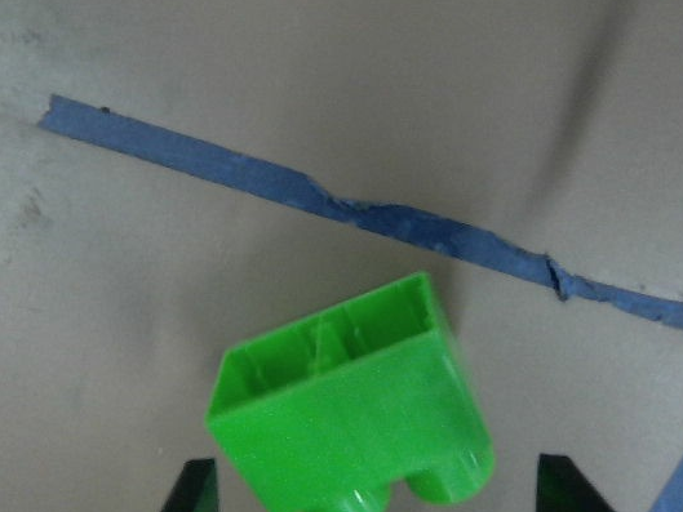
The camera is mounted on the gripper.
Compute the depth of the point at x=637, y=366 in camera coordinates.
=> 0.175 meters
Which is more close to camera, the point at x=164, y=419 or the point at x=207, y=62?
=> the point at x=207, y=62
What's the camera depth reading for the point at x=313, y=433?
=> 0.145 meters
From the camera, how far is the point at x=390, y=111?
=> 0.158 meters
depth from camera for the point at x=52, y=85
=> 0.161 meters
How far into the scene is the point at x=193, y=302, counting from the camera?
=> 0.178 meters
The point at x=193, y=302 from the point at x=164, y=419, distance?
=> 0.043 meters
